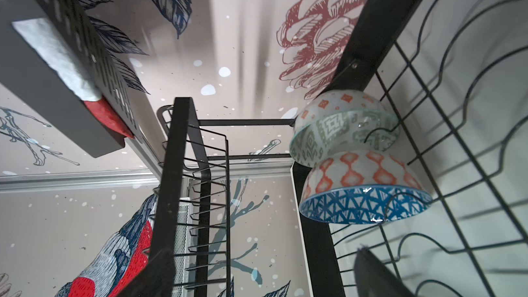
The bowl at <368, 194> lies roughly 20.3 cm from the fingertips.
